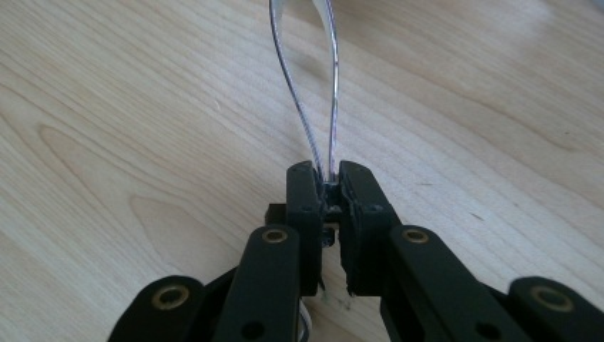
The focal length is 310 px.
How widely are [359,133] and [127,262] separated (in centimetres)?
11.6

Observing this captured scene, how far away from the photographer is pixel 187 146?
141mm

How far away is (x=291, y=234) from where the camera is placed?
0.073m

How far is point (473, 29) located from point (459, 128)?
0.160 feet

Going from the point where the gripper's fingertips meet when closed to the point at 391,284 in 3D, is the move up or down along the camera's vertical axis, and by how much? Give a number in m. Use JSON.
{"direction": "down", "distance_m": 0.021}

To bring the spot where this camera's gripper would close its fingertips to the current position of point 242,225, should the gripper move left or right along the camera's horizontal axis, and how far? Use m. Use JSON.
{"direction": "left", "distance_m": 0.034}

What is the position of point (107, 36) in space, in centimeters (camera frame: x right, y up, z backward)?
(-9.6, 6.6, -15.1)

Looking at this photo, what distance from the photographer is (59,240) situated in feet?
0.450

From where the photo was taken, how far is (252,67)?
0.145m

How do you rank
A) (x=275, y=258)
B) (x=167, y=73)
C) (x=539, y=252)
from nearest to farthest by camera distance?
(x=275, y=258)
(x=539, y=252)
(x=167, y=73)

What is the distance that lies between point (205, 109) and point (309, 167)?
67mm

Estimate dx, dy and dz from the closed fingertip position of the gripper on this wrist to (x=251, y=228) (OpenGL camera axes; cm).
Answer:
(-3.0, -1.8, -2.1)

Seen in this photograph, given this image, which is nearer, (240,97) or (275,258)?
(275,258)

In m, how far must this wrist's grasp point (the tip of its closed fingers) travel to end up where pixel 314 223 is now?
0.036

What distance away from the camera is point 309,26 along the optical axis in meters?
0.147

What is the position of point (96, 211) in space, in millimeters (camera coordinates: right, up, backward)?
(-92, -18, -138)

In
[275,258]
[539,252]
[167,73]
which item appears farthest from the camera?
[167,73]

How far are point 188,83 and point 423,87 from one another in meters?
0.108

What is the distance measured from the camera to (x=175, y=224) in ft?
0.445

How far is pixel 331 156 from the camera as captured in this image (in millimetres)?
131

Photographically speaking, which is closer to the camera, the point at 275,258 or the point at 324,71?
the point at 275,258

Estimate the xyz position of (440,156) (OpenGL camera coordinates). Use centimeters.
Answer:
(6.1, 0.6, -13.4)

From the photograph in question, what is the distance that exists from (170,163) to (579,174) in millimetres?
177

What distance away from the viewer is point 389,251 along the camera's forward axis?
2.84 inches

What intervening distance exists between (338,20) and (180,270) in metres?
0.134

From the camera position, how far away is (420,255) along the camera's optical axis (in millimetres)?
65

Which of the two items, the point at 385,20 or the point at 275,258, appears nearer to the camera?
the point at 275,258
